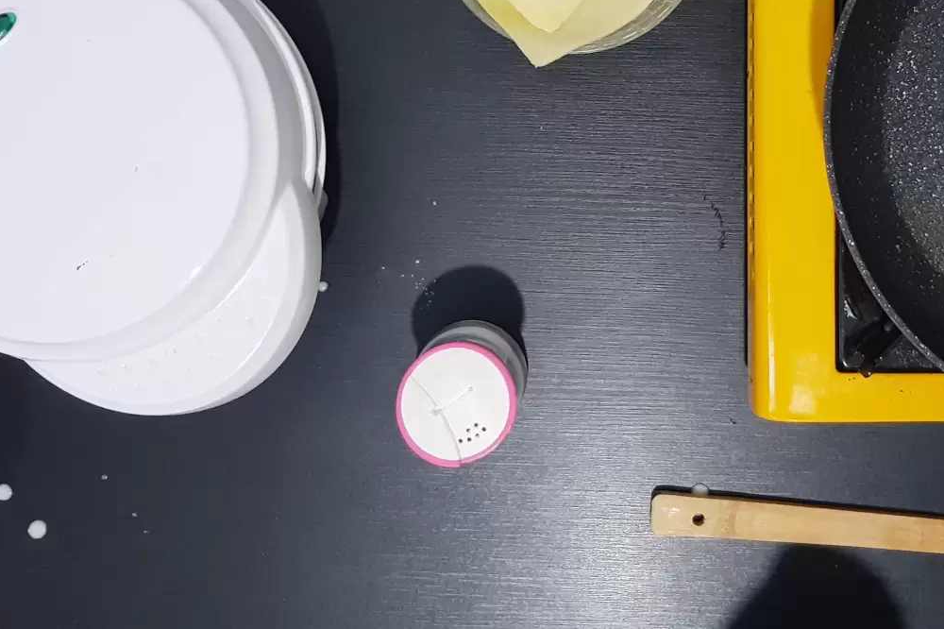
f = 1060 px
Q1. Report the depth value at the shaker perforated cap. In inches, please. Number only.
A1. 19.7

Q2. What is the depth value of the yellow cheese slice located at x=595, y=5? In inches, please. Number only.
A2. 20.1

Q3. Let me know the depth of the surface at x=931, y=192. In inches, please. Number only.
A3. 18.3

Q4. How far into the scene is the surface at x=241, y=220, counting from the camera? In inches, please. Number only.
A4. 17.6

Q5. How far away from the viewer does the surface at x=690, y=454 sit? In inches, please. Number only.
A5. 21.3

Q6. the camera and the surface at x=608, y=177 less than 17 inches apart? True or false?
A6. False

Q7. What's the 3D distance the yellow cheese slice located at x=595, y=5 to the shaker perforated cap located at x=462, y=395? In inches, please. Number only.
A7. 7.7

Q8. Any idea how far the surface at x=931, y=192 is from the surface at x=608, y=177? In inches, please. Number only.
A8. 6.4

